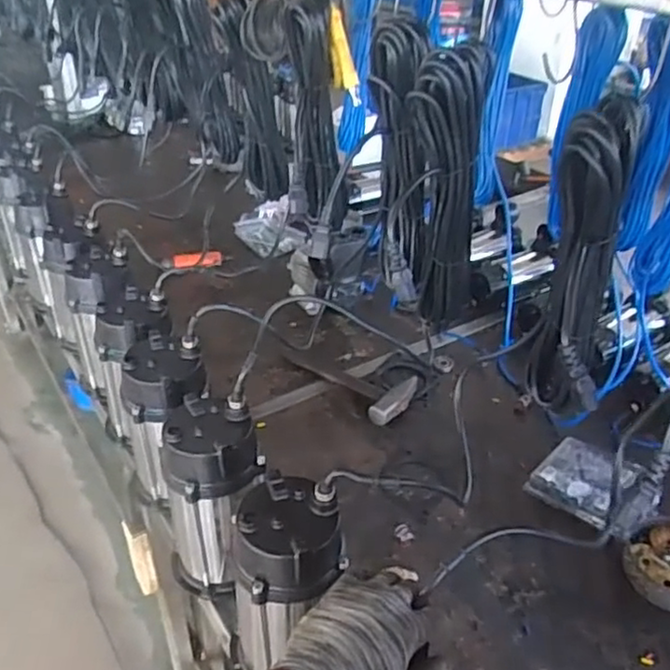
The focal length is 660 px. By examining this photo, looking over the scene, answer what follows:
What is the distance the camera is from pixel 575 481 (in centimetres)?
108.8

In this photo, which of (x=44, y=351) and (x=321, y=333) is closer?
(x=321, y=333)

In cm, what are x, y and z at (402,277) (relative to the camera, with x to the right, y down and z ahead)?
(7.2, -6.1, 70.3)

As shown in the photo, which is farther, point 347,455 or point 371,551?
point 347,455

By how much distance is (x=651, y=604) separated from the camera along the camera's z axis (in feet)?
3.031

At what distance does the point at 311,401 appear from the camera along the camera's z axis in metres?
1.252

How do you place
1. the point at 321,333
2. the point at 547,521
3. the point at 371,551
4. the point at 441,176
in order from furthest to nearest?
1. the point at 321,333
2. the point at 547,521
3. the point at 371,551
4. the point at 441,176

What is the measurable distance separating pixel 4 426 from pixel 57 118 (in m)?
1.134

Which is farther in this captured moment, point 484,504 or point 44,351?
point 44,351

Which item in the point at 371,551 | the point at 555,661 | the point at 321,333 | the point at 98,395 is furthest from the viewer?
the point at 321,333

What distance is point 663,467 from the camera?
48.3 centimetres

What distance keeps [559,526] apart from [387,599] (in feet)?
1.988

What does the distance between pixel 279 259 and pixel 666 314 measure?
0.893 m

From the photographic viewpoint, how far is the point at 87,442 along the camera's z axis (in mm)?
2122

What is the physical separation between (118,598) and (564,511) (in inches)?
52.69

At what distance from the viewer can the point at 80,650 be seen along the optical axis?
1.678m

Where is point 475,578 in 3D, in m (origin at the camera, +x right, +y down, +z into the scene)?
(0.202, 0.350, 0.955)

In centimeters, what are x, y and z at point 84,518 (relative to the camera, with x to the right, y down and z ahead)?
(-79.5, 58.2, 210.2)

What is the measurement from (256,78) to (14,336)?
80.17 inches

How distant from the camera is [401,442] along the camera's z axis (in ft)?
3.846

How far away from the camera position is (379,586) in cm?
58.1

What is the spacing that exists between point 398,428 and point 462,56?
688 mm

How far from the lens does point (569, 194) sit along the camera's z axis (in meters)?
0.610
